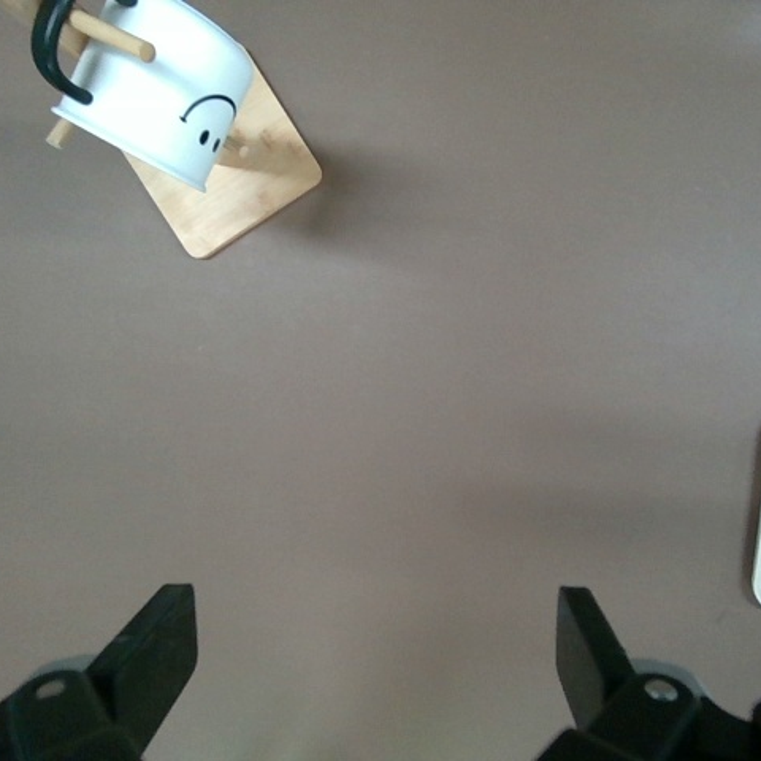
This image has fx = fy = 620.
Which way in the onboard image, up or down, gets the tool pointing at the black loop handle? Tell me briefly.
=> Up, in its own frame.
Side offset from my fingertips to the cup? Tell me briefly.
=> For the cup: 13.2 centimetres left.
Determine the vertical component, in the gripper camera image, of the cup's offset from the gripper's pointing line. Answer in a sentence.
=> You need 20.3 centimetres up.
